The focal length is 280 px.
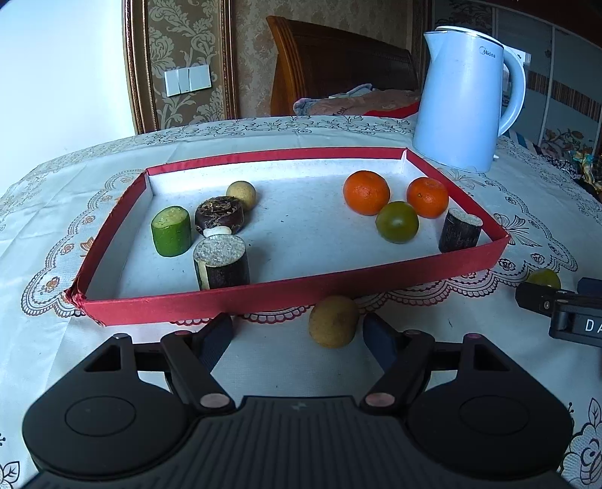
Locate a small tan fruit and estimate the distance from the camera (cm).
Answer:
(242,195), 24.5 cm

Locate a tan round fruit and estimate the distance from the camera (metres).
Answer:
[333, 321], 0.142 metres

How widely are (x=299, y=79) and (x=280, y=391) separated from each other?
121.6 cm

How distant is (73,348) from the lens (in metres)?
0.136

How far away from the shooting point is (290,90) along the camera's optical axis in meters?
1.055

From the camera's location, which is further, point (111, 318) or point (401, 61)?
point (401, 61)

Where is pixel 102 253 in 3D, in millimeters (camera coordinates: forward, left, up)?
(177, 149, -2)

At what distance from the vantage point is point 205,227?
0.214 meters

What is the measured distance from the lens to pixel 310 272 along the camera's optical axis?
0.198 metres

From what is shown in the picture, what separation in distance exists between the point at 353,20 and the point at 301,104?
95.0 centimetres

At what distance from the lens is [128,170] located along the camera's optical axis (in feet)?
1.197

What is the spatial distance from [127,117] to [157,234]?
0.756 metres

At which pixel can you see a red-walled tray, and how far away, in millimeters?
[286,297], 161 millimeters

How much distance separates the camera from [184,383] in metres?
0.065

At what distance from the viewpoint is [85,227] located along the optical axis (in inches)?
9.67

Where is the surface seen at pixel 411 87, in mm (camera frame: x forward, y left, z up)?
(2071, -1011, 1462)

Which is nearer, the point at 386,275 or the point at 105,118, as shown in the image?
the point at 386,275

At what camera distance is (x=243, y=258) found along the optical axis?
16.3 cm

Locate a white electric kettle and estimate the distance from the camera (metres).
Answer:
[465, 102], 0.324 metres

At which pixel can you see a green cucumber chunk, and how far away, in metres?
(171, 230), 0.195 metres

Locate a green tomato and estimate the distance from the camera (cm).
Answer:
[397,222], 20.6 cm

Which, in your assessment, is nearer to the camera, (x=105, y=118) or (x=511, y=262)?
(x=511, y=262)

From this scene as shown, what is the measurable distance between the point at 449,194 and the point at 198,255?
24.0cm
